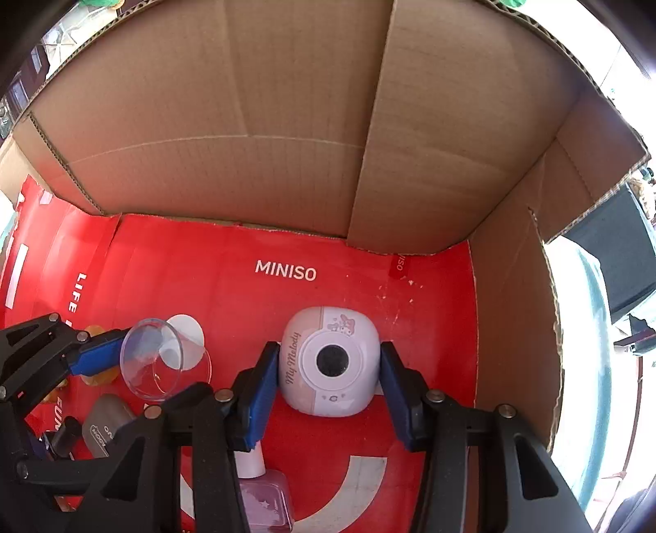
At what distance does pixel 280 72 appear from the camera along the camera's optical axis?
0.06 meters

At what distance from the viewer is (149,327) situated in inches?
3.68

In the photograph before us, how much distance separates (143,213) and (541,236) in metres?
0.23

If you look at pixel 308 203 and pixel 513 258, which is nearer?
pixel 513 258

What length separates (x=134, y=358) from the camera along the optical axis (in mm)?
87

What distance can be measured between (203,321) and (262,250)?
54mm

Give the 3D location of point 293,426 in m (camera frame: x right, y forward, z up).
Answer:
(-0.018, 0.112, -0.072)

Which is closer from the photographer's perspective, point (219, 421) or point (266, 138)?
point (219, 421)

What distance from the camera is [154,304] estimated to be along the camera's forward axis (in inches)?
4.94

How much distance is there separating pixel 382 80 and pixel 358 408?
0.409ft

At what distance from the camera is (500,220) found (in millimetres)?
94

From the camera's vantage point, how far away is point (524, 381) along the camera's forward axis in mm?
65

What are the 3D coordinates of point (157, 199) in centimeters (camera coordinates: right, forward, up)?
(-11.1, 12.9, 5.5)

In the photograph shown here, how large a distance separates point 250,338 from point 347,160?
3.87 inches

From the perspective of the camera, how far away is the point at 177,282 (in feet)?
0.43

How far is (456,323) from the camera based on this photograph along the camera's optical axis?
0.12 m

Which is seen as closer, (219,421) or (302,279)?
(219,421)

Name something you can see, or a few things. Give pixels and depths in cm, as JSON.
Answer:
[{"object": "white cap", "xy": [251, 463], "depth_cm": 8.8}]
